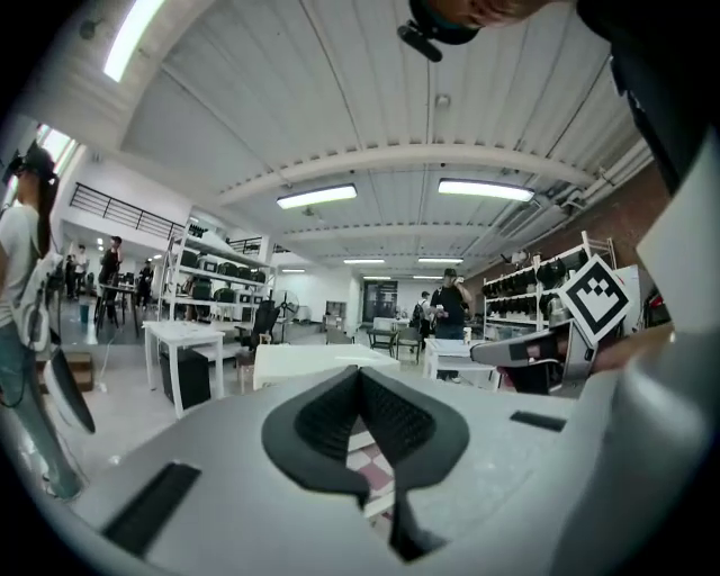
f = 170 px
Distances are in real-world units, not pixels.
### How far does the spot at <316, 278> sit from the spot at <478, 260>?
487.1cm

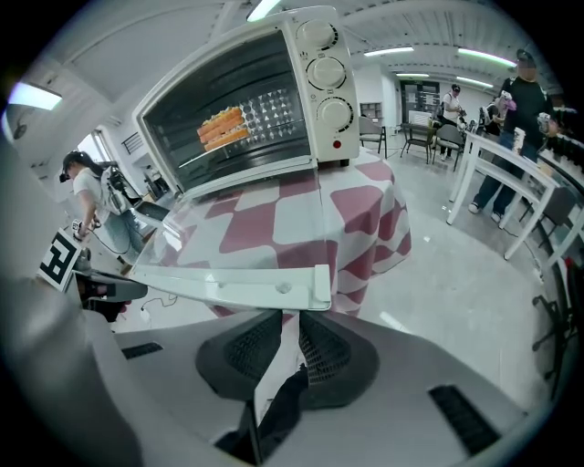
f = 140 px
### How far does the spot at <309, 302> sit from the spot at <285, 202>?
12.9cm

